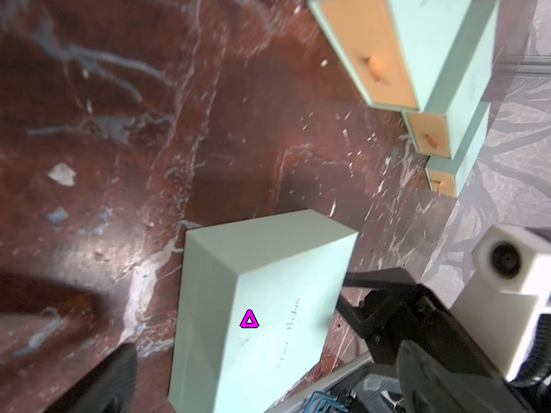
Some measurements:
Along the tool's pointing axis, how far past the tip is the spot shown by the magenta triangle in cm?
1 centimeter
